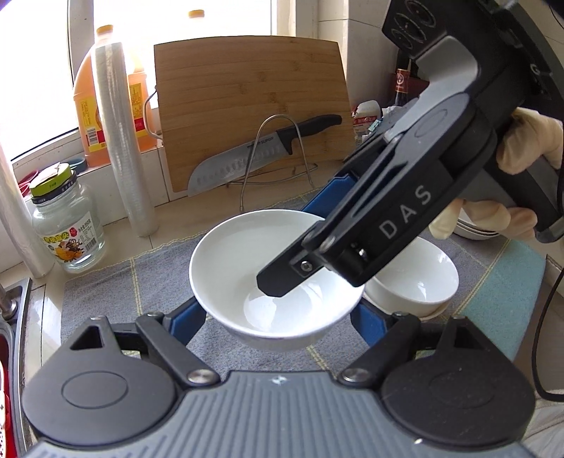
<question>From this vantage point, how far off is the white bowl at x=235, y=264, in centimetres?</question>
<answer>18.3</answer>
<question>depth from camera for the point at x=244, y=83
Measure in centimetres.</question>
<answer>37.4</answer>
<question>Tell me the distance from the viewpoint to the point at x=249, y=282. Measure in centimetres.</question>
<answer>18.5</answer>
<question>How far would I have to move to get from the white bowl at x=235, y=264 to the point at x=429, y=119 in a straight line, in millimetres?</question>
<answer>150</answer>
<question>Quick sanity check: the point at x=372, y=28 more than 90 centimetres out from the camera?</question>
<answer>No</answer>
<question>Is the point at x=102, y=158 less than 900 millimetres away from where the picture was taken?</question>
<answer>Yes</answer>
